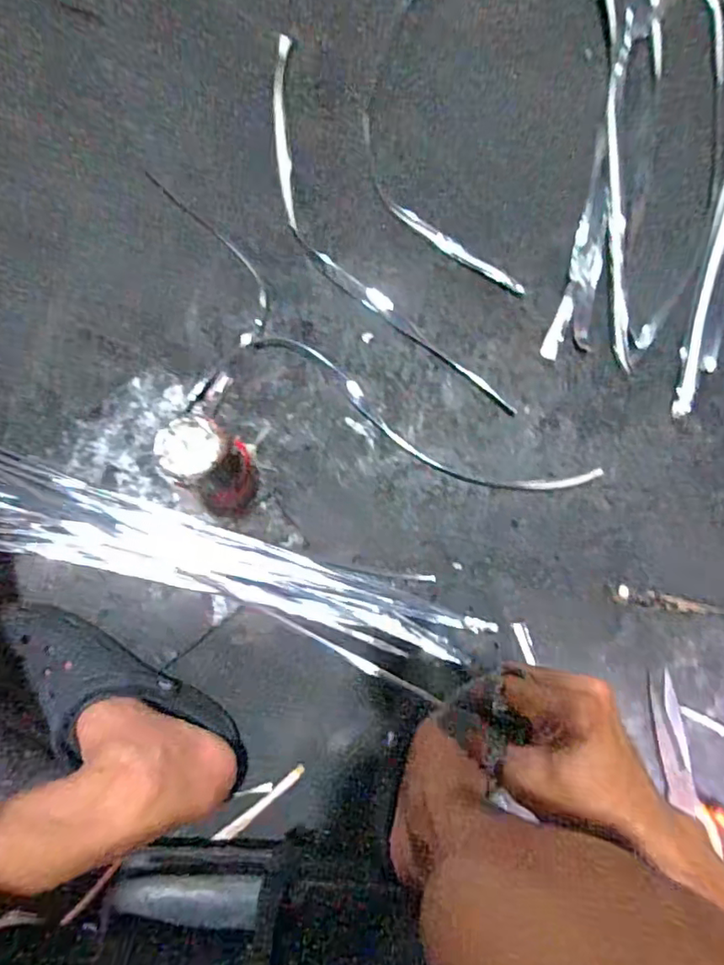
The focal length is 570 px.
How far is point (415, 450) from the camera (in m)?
0.581
